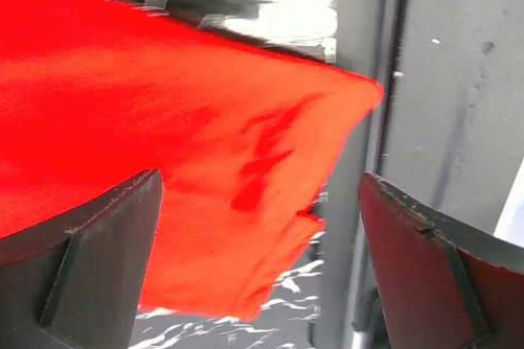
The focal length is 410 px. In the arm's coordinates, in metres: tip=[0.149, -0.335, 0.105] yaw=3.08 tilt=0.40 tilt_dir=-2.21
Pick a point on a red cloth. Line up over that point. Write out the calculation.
Red cloth: at (65, 92)
Going straight down, the gripper lands at: (226, 87)
Offset right in the picture ≈ -0.081 m
Offset up in the picture ≈ 0.003 m
Picture right, in the arm's axes = (cos(yaw), sin(yaw)) = (cos(3.08), sin(3.08)) = (-0.998, 0.062)
Picture up, in the arm's axes = (-sin(yaw), cos(yaw)) = (-0.062, -0.998)
Move = offset right × picture right + offset up × picture up = -0.081 × (-0.998, 0.062) + 0.003 × (-0.062, -0.998) = (0.081, -0.008) m
New position = tip + move = (0.149, -0.335) + (0.081, -0.008) = (0.230, -0.343) m
Distance to move = √(0.081² + (-0.008)²) = 0.081 m
Lined up before moving (within 0.02 m)? 0.081 ≥ 0.02, so no
